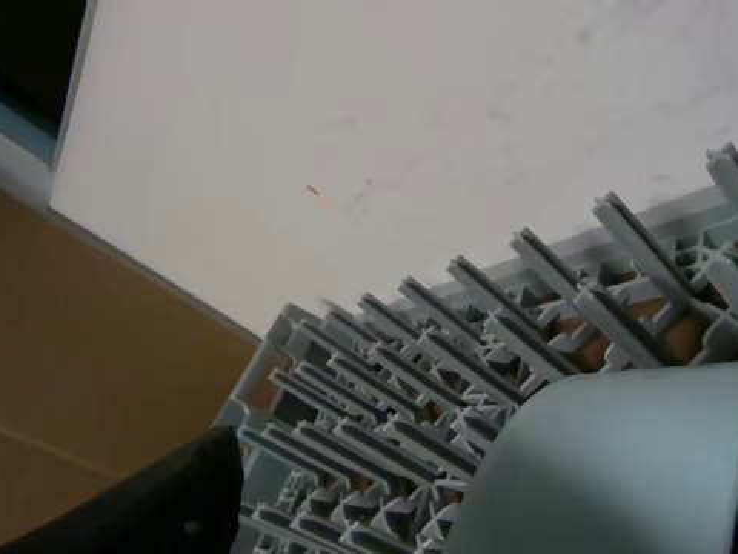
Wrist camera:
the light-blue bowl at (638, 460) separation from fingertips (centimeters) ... 3.6
